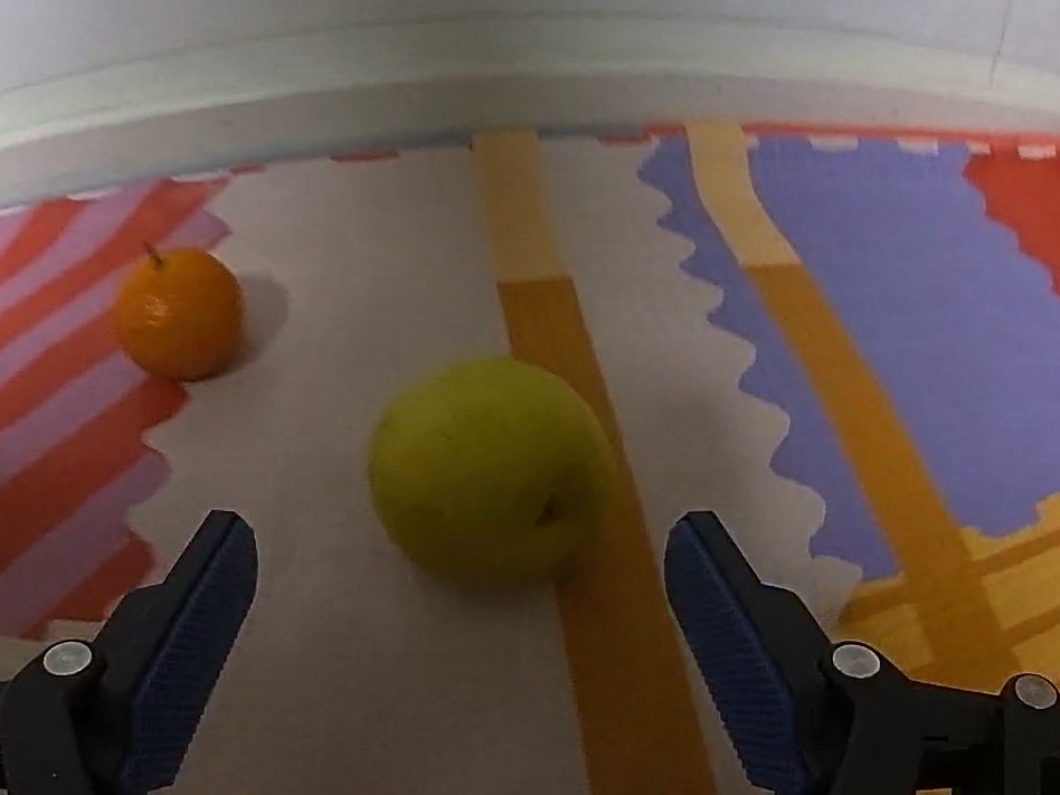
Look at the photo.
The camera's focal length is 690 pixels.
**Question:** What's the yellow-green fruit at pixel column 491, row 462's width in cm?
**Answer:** My estimate is 4.9 centimetres.

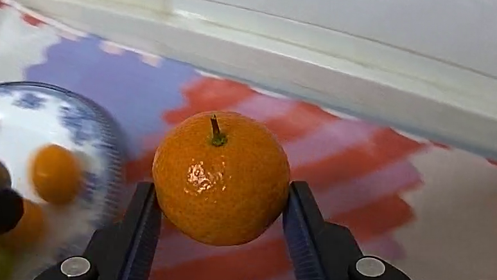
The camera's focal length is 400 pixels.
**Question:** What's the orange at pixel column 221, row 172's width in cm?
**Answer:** My estimate is 3.8 centimetres.

